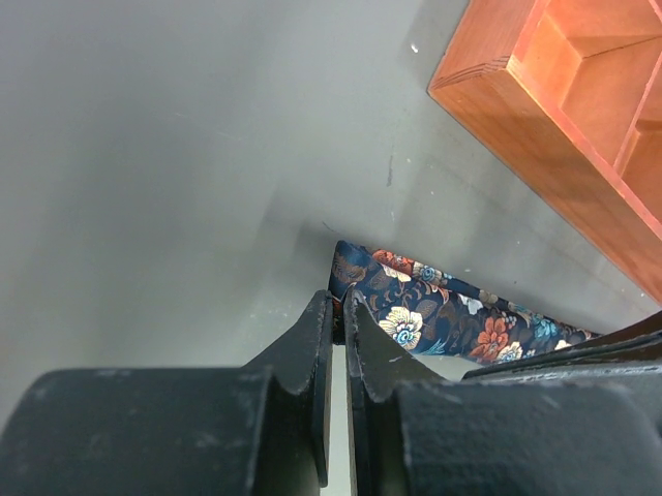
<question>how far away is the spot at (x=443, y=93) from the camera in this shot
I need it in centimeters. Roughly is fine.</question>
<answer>20 cm</answer>
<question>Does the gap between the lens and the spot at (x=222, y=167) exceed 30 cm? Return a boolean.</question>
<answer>false</answer>
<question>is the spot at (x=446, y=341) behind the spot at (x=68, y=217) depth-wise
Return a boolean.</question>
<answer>true</answer>
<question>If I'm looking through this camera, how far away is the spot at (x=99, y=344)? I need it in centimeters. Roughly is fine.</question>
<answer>15 cm</answer>
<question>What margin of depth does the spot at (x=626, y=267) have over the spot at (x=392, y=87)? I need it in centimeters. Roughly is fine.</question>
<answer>10 cm</answer>
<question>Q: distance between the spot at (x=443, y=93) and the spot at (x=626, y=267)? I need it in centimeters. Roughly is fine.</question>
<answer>21 cm</answer>
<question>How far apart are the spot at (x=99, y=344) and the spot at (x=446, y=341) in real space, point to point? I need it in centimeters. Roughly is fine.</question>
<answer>14 cm</answer>
